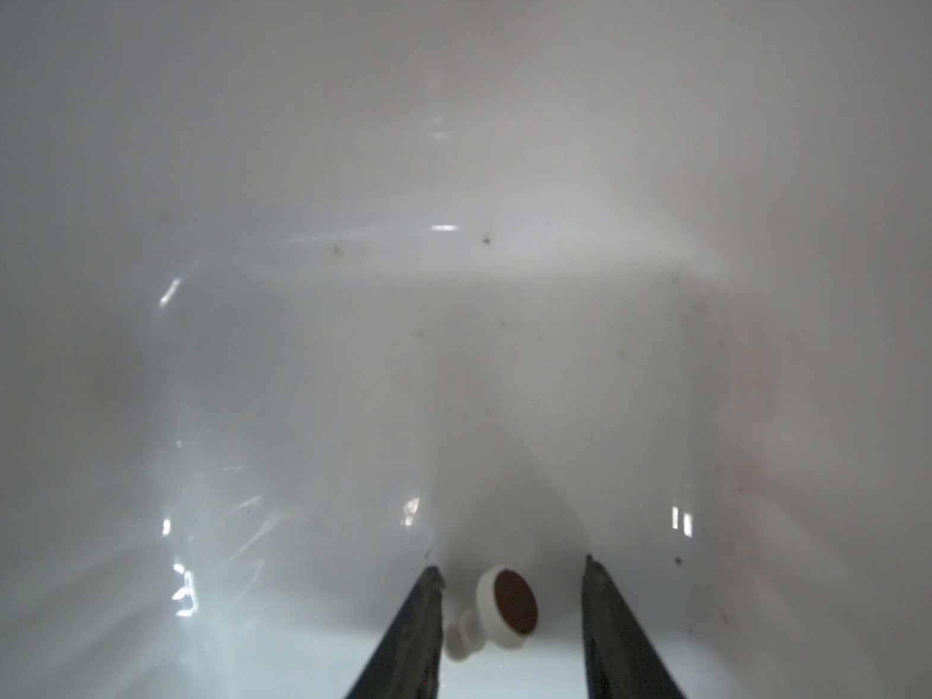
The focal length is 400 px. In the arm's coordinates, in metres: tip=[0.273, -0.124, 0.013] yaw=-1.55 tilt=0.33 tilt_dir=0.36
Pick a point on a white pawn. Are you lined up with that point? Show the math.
White pawn: pixel (510, 605)
Spot straight below the gripper: (510, 589)
Offset right in the picture ≈ 0.000 m
Offset up in the picture ≈ -0.004 m
Picture right, in the arm's axes = (cos(yaw), sin(yaw)) = (cos(-1.55), sin(-1.55)) = (0.021, -1.000)
Picture up, in the arm's axes = (-sin(yaw), cos(yaw)) = (1.000, 0.021)
Move = offset right × picture right + offset up × picture up = 0.000 × (0.021, -1.000) + (-0.004) × (1.000, 0.021) = (-0.004, 0.000) m
Target = tip + move = (0.273, -0.124) + (-0.004, 0.000) = (0.269, -0.124) m
Distance to move = √((-0.004)² + 0.000²) = 0.004 m
Lined up (within 0.02 m)? 0.004 < 0.02, so yes
